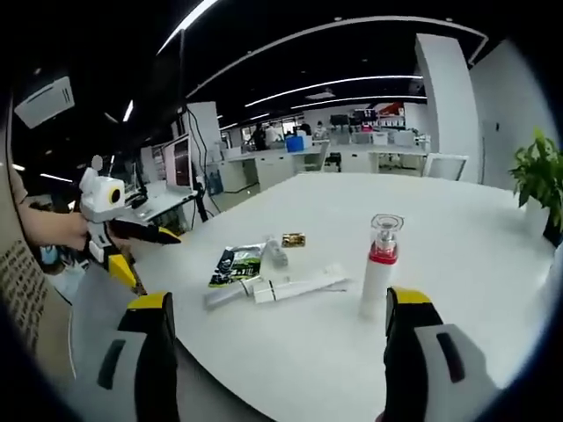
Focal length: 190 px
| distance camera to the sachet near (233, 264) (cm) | 44.1 |
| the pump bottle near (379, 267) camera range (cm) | 19.6 |
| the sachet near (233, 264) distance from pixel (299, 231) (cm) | 21.6 |
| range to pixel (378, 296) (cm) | 21.0 |
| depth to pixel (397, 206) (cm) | 57.9 |
